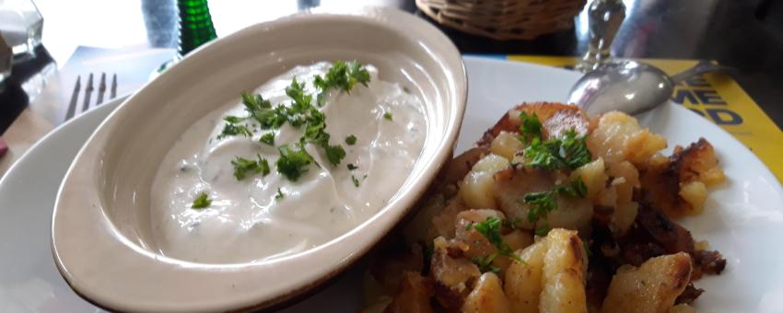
[INFO] the crispy potato chunk near (547, 118) vs the metal spoon near (629, 86) farther: metal spoon
[INFO] far object the white creamy dip near (305, 198) vs the fork near (89, 94): fork
[INFO] the fried potato near (682, 179) est. width (centimeters): 2.7
[INFO] the white creamy dip near (305, 198) longest dimension (centimeters): 11.3
[INFO] the crispy potato chunk near (547, 118) max extent (centimeters): 4.7
